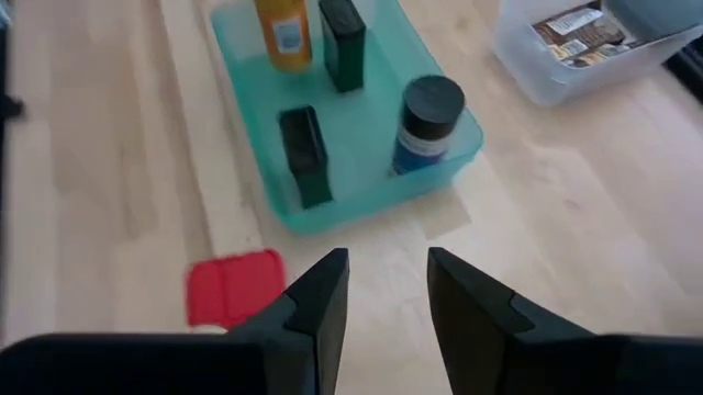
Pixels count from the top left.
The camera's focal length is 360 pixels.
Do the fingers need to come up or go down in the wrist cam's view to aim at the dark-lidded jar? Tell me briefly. Go up.
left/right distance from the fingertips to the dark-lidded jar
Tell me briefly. 46mm right, more or less.
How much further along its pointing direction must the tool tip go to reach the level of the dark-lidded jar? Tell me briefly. 168mm ahead.
